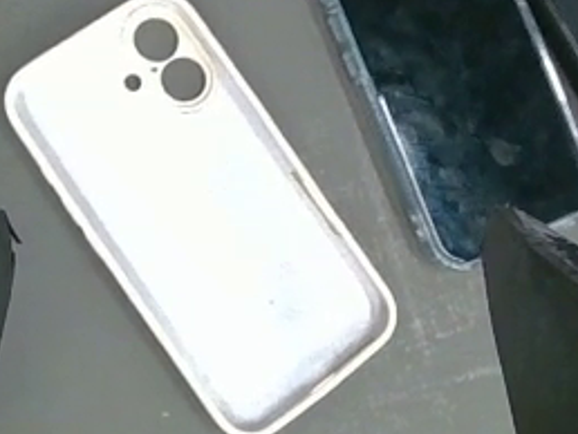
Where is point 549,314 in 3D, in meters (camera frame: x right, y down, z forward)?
(0.034, 0.012, 0.118)

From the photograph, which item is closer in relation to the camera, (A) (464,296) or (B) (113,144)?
(B) (113,144)

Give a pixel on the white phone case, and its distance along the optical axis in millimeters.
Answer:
[200,213], 312 millimeters

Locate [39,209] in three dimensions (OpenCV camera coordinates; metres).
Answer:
(-0.086, -0.003, 0.299)

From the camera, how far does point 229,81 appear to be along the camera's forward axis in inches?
12.35

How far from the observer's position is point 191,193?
1.022 ft

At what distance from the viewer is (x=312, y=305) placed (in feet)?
1.053

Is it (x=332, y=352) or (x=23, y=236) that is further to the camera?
(x=332, y=352)

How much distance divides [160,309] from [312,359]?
57 millimetres

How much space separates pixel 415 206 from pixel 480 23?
2.97 inches

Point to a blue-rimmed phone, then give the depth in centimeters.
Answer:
(446,63), 33.0 centimeters

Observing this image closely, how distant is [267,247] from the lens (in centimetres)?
31.8

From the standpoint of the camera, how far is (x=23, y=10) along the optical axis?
30.0 cm

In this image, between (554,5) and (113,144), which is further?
(554,5)

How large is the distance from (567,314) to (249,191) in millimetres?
212

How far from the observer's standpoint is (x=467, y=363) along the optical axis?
336 millimetres

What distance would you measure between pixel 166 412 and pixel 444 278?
11.3 centimetres

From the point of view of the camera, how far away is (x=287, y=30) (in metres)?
0.325

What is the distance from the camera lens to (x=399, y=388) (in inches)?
12.96
